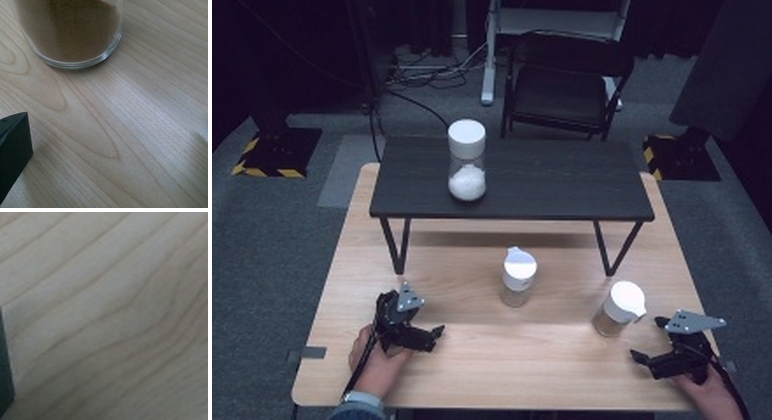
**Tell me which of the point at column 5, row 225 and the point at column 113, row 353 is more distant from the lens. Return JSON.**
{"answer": "point at column 5, row 225"}

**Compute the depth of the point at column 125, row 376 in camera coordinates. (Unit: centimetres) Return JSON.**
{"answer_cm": 13}

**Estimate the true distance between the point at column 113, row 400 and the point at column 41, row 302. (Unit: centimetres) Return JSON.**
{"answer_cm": 4}

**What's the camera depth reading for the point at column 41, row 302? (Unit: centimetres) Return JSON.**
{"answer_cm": 14}

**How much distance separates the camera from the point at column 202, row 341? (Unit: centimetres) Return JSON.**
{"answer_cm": 13}

